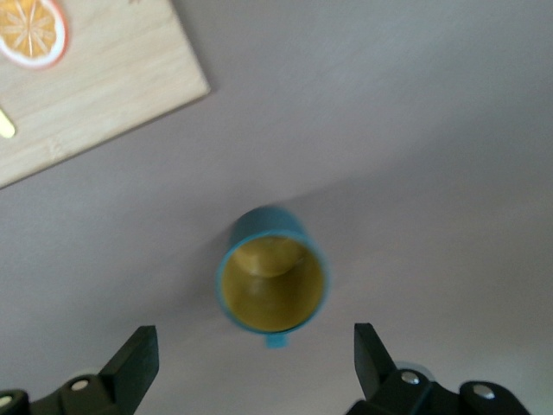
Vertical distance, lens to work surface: 32cm
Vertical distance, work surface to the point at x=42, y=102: 2cm
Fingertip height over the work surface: 17cm
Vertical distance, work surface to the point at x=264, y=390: 0cm
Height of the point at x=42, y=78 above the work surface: 2cm
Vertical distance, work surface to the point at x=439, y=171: 0cm
